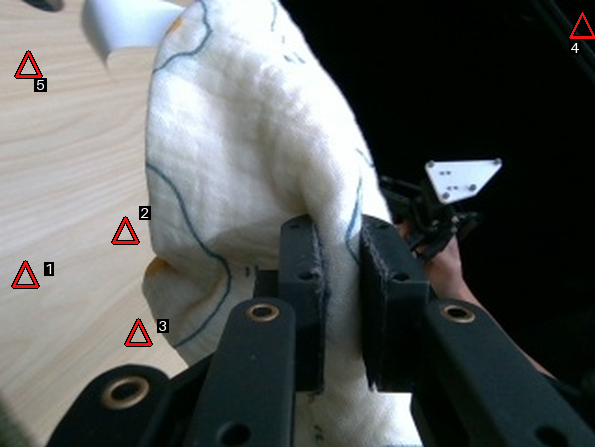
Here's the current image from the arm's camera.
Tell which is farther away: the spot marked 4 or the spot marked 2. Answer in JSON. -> {"result": "spot marked 4"}
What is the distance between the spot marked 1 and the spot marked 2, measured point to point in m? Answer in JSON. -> {"result_m": 0.081}
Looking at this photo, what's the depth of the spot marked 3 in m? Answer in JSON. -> {"result_m": 0.288}
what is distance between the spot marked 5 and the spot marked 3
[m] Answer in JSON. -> {"result_m": 0.248}
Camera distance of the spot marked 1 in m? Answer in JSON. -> {"result_m": 0.257}
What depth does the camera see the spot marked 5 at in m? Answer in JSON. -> {"result_m": 0.342}
